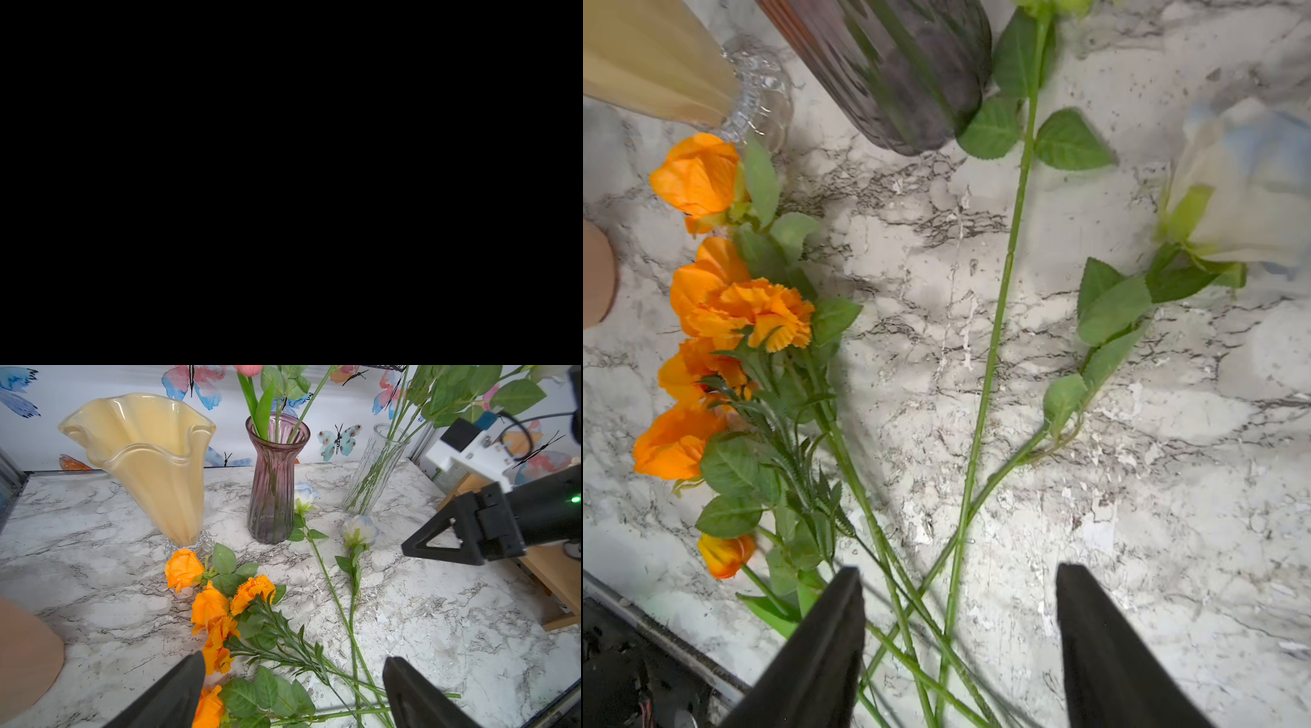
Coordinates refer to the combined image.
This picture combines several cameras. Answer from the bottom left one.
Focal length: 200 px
For alignment with the orange flowers at 207,605, the direction of travel is left.
The along-axis distance from the fingertips to the purple vase at 272,485 works out to 29.7 cm.
I need to move sideways to line up with the purple vase at 272,485, and the move is 3.4 cm to the left.
The approach depth from the fingertips to the orange flowers at 207,605 is about 17.3 cm.
In the gripper's camera frame, the direction toward the purple vase at 272,485 is up.
